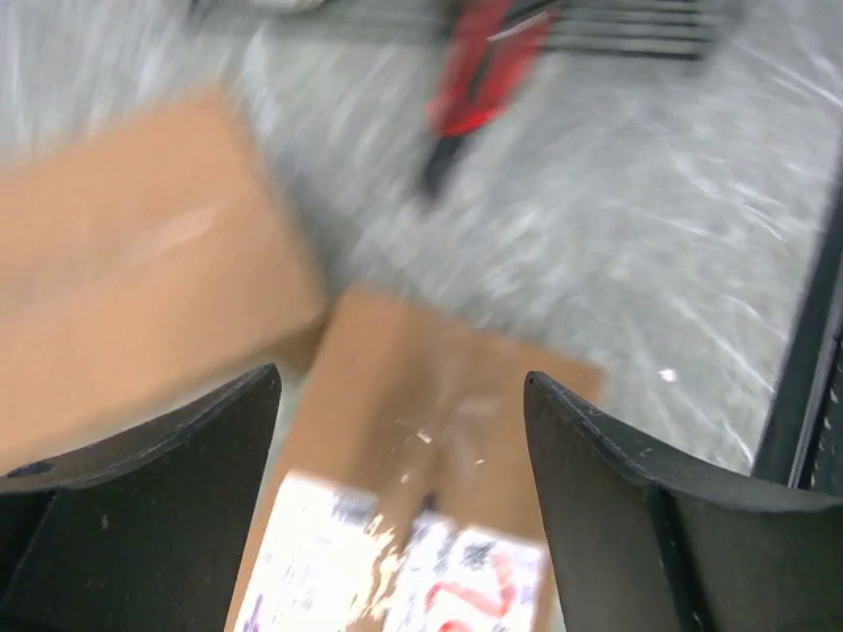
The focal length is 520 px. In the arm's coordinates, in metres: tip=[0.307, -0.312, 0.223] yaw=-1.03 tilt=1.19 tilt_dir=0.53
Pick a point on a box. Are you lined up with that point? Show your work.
Box: pixel (402, 474)
Where the gripper would land if lowered straight down: (407, 425)
Error right in the picture: about -0.002 m
Error up in the picture: about -0.025 m
Picture right, in the arm's axes = (cos(yaw), sin(yaw)) = (cos(-1.03), sin(-1.03)) = (0.515, -0.857)
Picture up, in the arm's axes = (-sin(yaw), cos(yaw)) = (0.857, 0.515)
Move = error right * picture right + error up * picture up = -0.002 * (0.515, -0.857) + (-0.025) * (0.857, 0.515) = (-0.022, -0.011) m
Goal = tip + move = (0.307, -0.312) + (-0.022, -0.011) = (0.285, -0.323) m
Length of the move = sqrt((-0.022)^2 + (-0.011)^2) = 0.025 m
Lined up (within 0.02 m)? 0.025 >= 0.02, so no
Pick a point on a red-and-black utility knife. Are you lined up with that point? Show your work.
Red-and-black utility knife: pixel (498, 33)
Where the gripper would land if lowered straight down: (407, 425)
Error right in the picture: about 0.035 m
Error up in the picture: about 0.136 m
Picture right, in the arm's axes = (cos(yaw), sin(yaw)) = (cos(-1.03), sin(-1.03)) = (0.515, -0.857)
Picture up, in the arm's axes = (-sin(yaw), cos(yaw)) = (0.857, 0.515)
Move = error right * picture right + error up * picture up = 0.035 * (0.515, -0.857) + 0.136 * (0.857, 0.515) = (0.135, 0.040) m
Goal = tip + move = (0.307, -0.312) + (0.135, 0.040) = (0.442, -0.272) m
Length of the move = sqrt(0.135^2 + 0.040^2) = 0.141 m
Lined up (within 0.02 m)? 0.141 >= 0.02, so no
